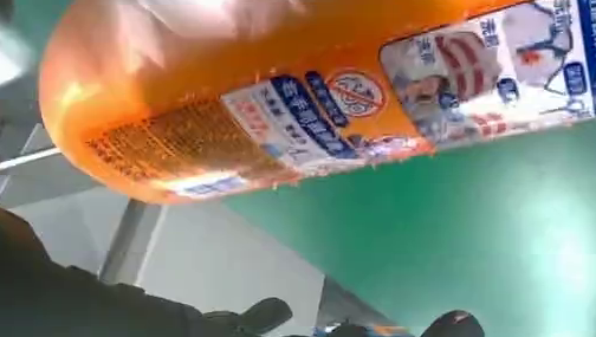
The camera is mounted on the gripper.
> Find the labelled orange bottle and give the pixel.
412,59
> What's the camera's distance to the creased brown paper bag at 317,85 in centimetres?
no creased brown paper bag visible
